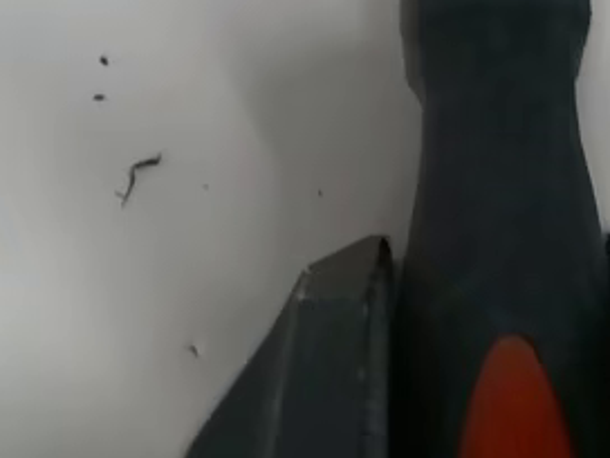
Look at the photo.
> From the camera, how far is the point at (209, 95)?
approximately 0.106 meters
> Distance of the point at (431, 400) from the lens?
approximately 0.076 meters
> Need depth of the point at (476, 263) from the camera.
approximately 0.079 meters
> How long would a straight line from the point at (102, 261) to the screwdriver at pixel (494, 425) be?
approximately 0.051 meters
> How far away from the viewer does the screwdriver at pixel (494, 425) sit?
approximately 0.072 meters
> Taking depth into account, what's the distance between the point at (187, 364) and the point at (431, 400)?
approximately 0.032 meters
> Is it the case that the point at (102, 261) is closer to the camera than the point at (512, 252)?
nope
